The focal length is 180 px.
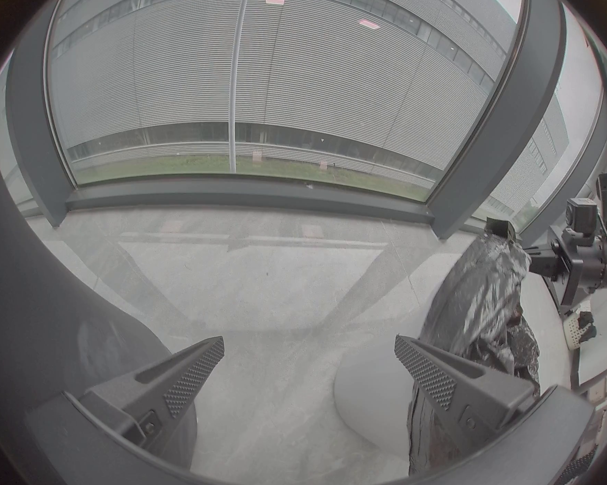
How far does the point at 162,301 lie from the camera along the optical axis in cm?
28.1

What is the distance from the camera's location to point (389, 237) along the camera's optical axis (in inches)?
20.63

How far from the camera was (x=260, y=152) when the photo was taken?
45.2cm

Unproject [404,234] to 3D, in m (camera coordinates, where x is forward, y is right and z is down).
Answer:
(0.552, 0.340, -0.030)

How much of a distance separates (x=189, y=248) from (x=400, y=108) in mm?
642

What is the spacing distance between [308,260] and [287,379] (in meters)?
0.249

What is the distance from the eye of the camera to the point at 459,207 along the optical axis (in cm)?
48.1

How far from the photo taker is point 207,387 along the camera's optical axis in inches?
8.32

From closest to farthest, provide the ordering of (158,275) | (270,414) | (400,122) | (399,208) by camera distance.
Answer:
(270,414) → (158,275) → (400,122) → (399,208)

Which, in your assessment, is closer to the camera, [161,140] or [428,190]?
[161,140]

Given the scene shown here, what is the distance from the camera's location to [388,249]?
488 mm

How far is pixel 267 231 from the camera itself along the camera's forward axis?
442 millimetres

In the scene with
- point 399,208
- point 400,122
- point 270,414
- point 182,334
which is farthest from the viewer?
point 399,208

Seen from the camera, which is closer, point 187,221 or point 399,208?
point 187,221

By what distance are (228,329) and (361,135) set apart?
22.04 inches

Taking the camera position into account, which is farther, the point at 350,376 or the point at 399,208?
the point at 399,208

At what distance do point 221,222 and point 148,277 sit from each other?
0.214 m

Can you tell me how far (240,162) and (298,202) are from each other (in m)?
0.201

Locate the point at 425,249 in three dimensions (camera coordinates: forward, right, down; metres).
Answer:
(0.529, 0.413, 0.022)

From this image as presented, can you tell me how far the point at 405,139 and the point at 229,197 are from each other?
1.762 ft

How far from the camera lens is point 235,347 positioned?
26.3cm

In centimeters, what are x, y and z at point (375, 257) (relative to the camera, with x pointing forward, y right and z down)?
(45.8, 19.4, 4.0)

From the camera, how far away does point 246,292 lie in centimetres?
33.3
